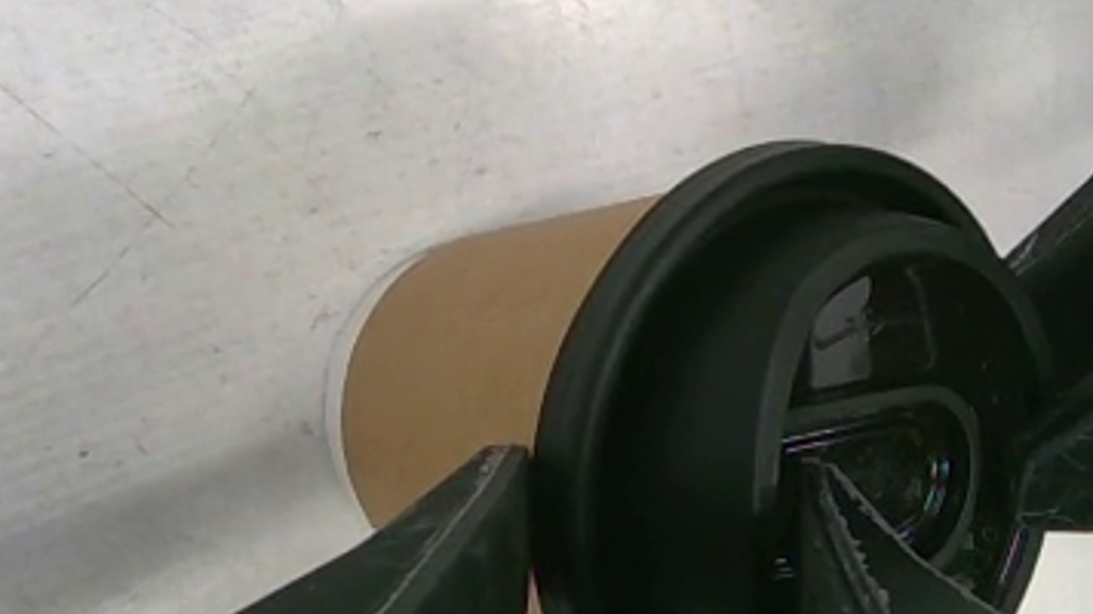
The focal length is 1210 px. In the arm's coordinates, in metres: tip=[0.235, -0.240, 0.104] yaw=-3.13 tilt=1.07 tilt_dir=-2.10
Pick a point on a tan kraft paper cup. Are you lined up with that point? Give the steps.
Tan kraft paper cup: at (446, 363)
Where the gripper would land if lowered vertically: (656, 484)
Error right in the image ≈ -0.001 m
Error up in the image ≈ 0.013 m
Image right, in the arm's axes = (cos(yaw), sin(yaw)) = (cos(-3.13), sin(-3.13)) = (-1.000, -0.012)
Image up, in the arm's axes = (-sin(yaw), cos(yaw)) = (0.012, -1.000)
Move = error right * image right + error up * image up = -0.001 * (-1.000, -0.012) + 0.013 * (0.012, -1.000) = (0.001, -0.013) m
New position = tip + move = (0.235, -0.240) + (0.001, -0.013) = (0.236, -0.253) m
Distance to move = sqrt(0.001^2 + (-0.013)^2) = 0.013 m
Lined up (within 0.02 m)? 0.013 < 0.02, so yes
